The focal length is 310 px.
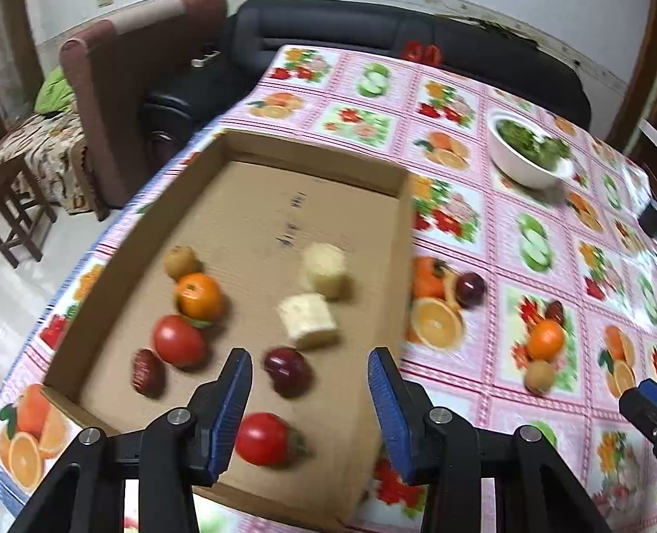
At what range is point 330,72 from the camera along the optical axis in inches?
17.64

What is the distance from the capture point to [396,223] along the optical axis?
28.7 centimetres

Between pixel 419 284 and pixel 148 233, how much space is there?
23.2 cm

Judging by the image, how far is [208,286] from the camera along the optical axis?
0.20 m

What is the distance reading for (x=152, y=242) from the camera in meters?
0.24

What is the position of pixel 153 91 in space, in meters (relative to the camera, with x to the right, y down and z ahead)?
(-0.720, -0.747, 1.022)

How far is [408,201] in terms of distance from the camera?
0.27 m

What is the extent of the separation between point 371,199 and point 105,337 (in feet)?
0.89

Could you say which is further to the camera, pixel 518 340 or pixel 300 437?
pixel 518 340

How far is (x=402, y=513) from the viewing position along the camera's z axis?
0.486 ft

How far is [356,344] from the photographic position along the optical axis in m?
0.21

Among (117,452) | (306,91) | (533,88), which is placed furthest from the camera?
(533,88)

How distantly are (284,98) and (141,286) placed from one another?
1.150 feet

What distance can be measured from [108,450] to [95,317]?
16.6 centimetres

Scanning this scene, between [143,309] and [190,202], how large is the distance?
0.12m

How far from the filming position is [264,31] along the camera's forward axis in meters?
1.19

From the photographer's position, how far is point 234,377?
0.09 m

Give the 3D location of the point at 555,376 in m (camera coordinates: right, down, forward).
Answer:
(0.184, 0.086, 0.193)

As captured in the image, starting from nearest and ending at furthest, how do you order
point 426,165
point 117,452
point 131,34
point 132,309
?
1. point 117,452
2. point 132,309
3. point 426,165
4. point 131,34

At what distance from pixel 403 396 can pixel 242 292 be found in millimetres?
169

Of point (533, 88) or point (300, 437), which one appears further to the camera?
point (533, 88)

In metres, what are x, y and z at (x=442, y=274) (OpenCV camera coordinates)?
(0.101, 0.006, 0.266)

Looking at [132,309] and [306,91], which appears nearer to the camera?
[132,309]
